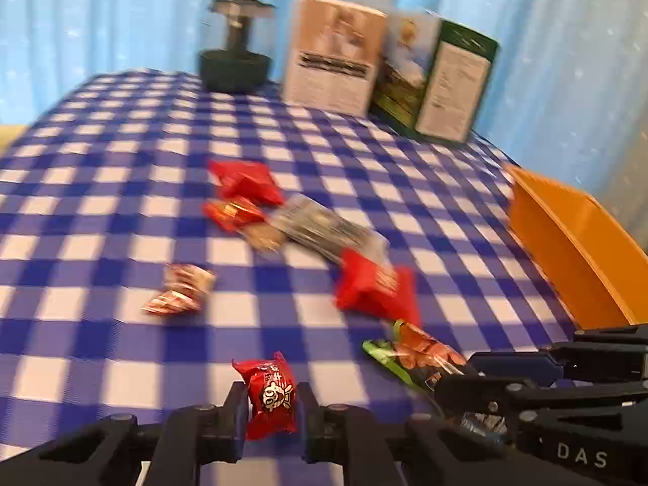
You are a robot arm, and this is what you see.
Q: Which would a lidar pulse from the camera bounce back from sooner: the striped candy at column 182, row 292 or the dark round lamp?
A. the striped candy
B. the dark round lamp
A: A
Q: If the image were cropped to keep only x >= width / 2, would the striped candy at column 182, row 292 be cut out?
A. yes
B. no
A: A
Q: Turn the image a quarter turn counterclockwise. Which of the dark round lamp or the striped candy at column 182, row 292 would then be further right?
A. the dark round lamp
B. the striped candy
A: B
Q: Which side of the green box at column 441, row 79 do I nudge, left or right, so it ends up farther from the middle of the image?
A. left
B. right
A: A
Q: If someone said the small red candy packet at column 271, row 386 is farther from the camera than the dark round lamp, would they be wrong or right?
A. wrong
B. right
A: A
